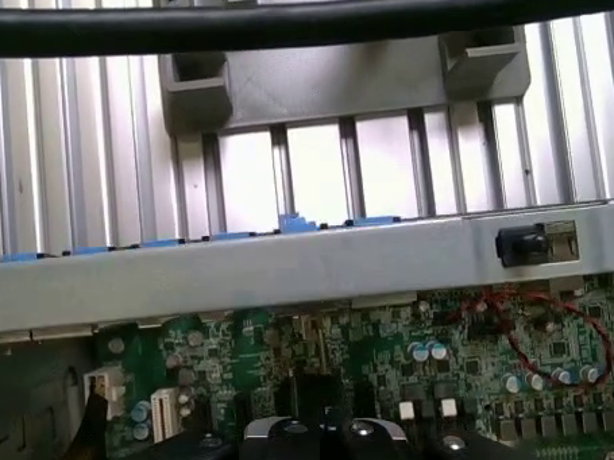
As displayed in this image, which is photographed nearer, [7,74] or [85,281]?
[85,281]

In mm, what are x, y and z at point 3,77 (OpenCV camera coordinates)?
(-177, -89, 301)

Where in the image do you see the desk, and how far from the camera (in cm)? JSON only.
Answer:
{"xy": [20, 127], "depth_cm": 29.8}

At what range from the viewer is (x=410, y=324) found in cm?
27.7

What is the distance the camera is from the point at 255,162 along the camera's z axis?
11.91 inches

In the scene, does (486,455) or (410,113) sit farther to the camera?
(410,113)

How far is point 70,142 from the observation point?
299 millimetres

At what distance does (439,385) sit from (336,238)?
0.578 feet

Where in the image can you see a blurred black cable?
(250,22)

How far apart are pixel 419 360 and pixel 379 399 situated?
28mm

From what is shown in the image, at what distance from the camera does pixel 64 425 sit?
0.786 feet

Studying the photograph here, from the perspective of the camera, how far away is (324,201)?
0.989 ft

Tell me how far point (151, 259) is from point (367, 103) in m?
0.210

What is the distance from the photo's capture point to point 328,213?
301 mm

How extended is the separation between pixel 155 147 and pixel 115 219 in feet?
0.153

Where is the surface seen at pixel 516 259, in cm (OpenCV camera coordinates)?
(5.0, 0.7, 12.9)

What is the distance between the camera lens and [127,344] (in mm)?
271

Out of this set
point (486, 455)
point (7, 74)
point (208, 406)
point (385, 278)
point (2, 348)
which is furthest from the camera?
point (7, 74)

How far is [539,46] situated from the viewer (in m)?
0.319
